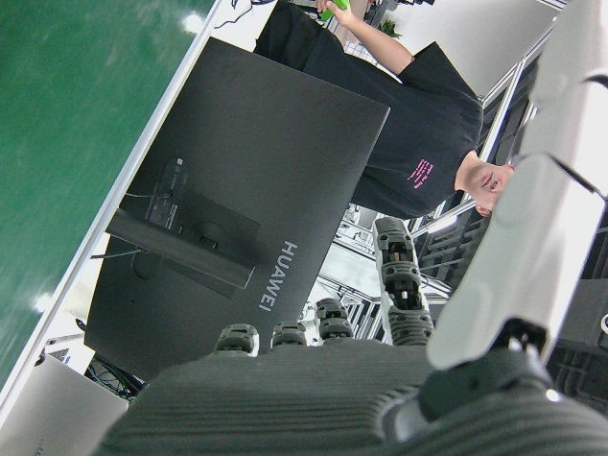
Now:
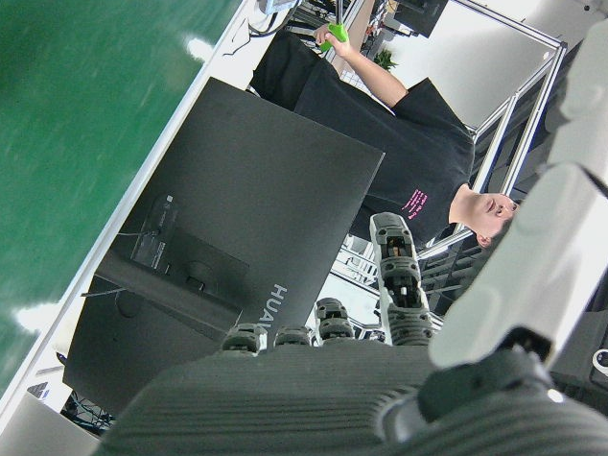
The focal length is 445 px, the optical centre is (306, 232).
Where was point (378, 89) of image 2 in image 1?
[383, 57]
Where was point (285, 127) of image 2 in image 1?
[290, 86]
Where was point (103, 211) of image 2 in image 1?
[124, 144]
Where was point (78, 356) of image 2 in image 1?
[98, 318]
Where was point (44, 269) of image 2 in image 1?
[75, 193]
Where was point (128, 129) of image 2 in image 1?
[145, 62]
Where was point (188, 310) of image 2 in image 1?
[202, 266]
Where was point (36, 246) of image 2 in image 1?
[68, 168]
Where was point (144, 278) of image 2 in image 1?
[159, 237]
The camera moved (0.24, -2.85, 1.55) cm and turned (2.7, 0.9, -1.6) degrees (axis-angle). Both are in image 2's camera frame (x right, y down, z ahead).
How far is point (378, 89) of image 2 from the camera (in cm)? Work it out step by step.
Match in image 1: (383, 57)
Lens distortion: small
Without the rotation = (383, 57) rotated by (-2.7, -0.9, 1.6) degrees = (379, 83)
Parallax in y = 83 - 89 = -6 px, too small to triangulate
Depth ≈ 156.0 cm
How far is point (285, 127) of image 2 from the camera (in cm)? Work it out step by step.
Match in image 1: (290, 86)
Lens distortion: small
Without the rotation = (290, 86) rotated by (-2.7, -0.9, 1.6) degrees = (287, 108)
Parallax in y = 108 - 127 = -19 px
Pixels from centre = 108 - 232 = -124 px
Depth = (focal length * move down - pixels from centre * move ahead) / parallax = (445 * (-2.85) - (-124) * 1.55) / (-19) = (-1268.25 - (-192.2)) / (-19) = -1076.05 / (-19) = 56.6 cm
